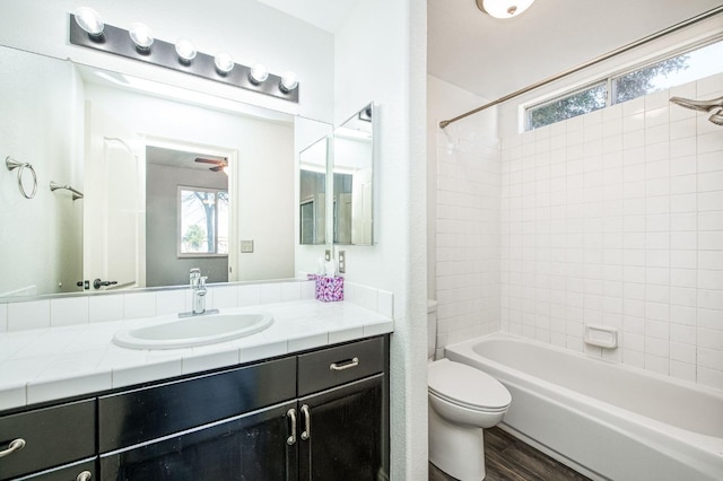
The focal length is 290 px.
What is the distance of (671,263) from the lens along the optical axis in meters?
1.79

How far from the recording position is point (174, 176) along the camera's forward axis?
1397 mm

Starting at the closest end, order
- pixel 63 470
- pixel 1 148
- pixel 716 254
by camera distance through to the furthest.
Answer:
pixel 63 470
pixel 1 148
pixel 716 254

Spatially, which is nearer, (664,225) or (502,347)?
(664,225)

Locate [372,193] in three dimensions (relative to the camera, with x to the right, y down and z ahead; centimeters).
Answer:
(5, -23, 140)

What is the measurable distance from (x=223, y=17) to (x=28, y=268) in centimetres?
143

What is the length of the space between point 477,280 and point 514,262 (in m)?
0.41

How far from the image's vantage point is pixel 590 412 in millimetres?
1517

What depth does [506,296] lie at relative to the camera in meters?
2.64

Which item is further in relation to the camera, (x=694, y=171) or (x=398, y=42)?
(x=694, y=171)

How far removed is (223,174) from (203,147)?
6.1 inches

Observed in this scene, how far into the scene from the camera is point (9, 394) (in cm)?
67

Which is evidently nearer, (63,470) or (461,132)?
(63,470)

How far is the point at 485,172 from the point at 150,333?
257 cm

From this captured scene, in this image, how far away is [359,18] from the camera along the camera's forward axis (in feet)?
5.10

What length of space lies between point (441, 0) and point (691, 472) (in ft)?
8.13

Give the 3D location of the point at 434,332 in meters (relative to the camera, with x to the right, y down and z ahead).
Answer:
(0.52, 0.66, 2.08)

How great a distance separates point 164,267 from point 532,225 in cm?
263

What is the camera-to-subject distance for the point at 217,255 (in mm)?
1473

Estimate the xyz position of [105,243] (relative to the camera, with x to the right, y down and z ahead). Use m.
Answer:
(-1.10, 0.01, 1.25)

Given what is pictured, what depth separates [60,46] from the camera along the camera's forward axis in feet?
3.91

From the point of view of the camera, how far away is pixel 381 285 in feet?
4.48

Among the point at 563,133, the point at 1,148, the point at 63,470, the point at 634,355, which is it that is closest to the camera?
the point at 63,470
